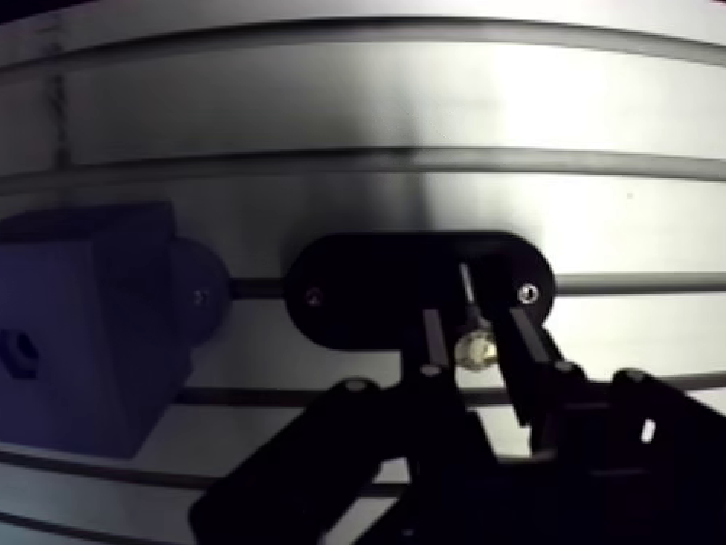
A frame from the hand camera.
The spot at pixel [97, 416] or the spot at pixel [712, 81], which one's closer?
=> the spot at pixel [97, 416]
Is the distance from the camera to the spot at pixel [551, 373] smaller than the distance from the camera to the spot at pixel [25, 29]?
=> yes
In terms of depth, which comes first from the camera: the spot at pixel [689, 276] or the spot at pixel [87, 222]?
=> the spot at pixel [87, 222]
